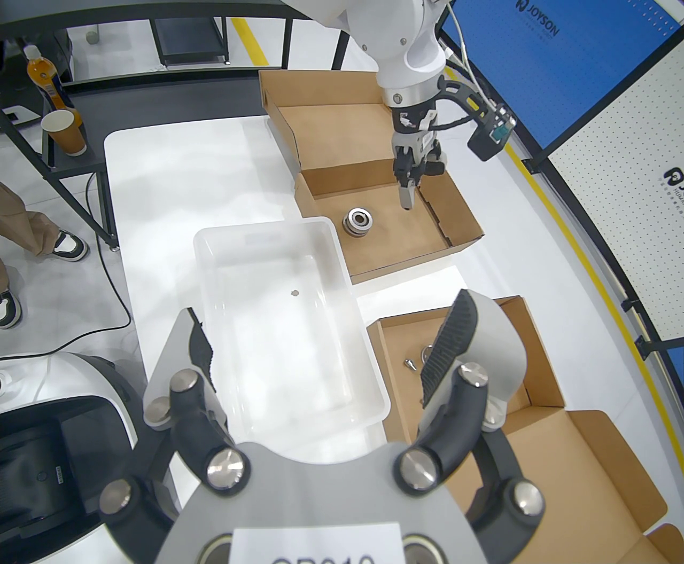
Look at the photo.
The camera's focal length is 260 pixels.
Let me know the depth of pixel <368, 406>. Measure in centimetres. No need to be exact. 37 cm
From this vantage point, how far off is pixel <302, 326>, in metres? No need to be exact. 0.42 m
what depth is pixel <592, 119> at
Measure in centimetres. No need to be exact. 138 cm
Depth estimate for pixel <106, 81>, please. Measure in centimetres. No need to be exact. 83 cm
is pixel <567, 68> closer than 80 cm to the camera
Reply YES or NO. NO
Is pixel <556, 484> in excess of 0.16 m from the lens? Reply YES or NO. YES
